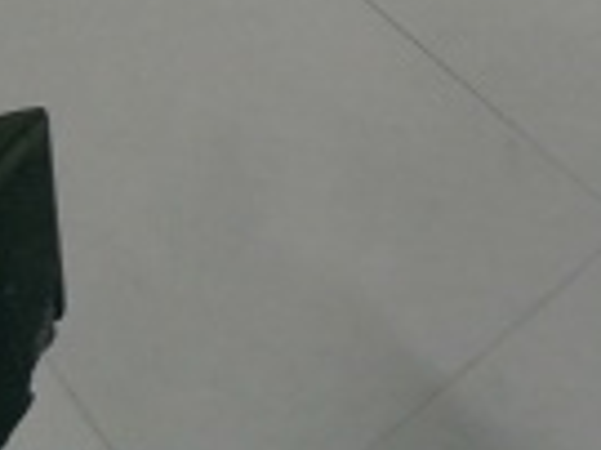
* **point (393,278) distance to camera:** 171 millimeters
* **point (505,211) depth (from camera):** 177 millimeters
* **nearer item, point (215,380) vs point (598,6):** point (215,380)
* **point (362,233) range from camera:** 175 millimeters
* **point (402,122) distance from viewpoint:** 187 millimeters
